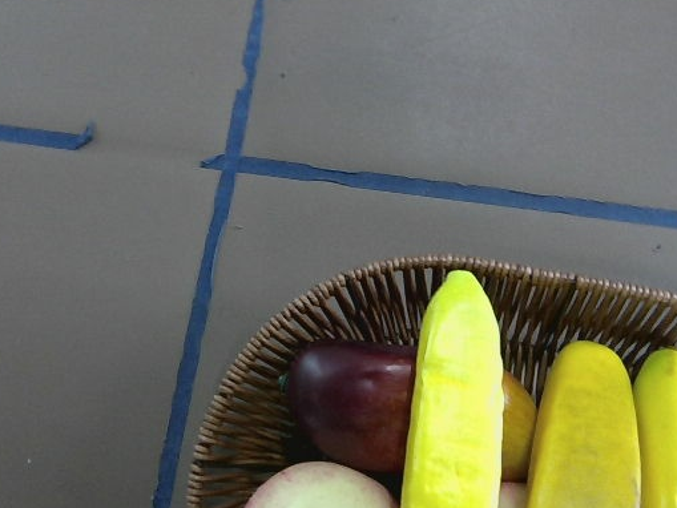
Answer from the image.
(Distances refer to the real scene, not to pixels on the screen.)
[INFO] pixel (213, 419) / pixel (544, 325) distance: 16.9 cm
[INFO] pixel (581, 196) / pixel (339, 60) distance: 16.0 cm
[INFO] camera-to-pixel (527, 31) distance: 36.5 cm
[INFO] pixel (132, 262) range from camera: 35.2 cm
[INFO] viewer distance to pixel (544, 325): 30.8 cm
[INFO] farther from viewpoint pixel (213, 419) vs pixel (581, 196): pixel (581, 196)
[INFO] pixel (339, 60) observed depth: 36.9 cm
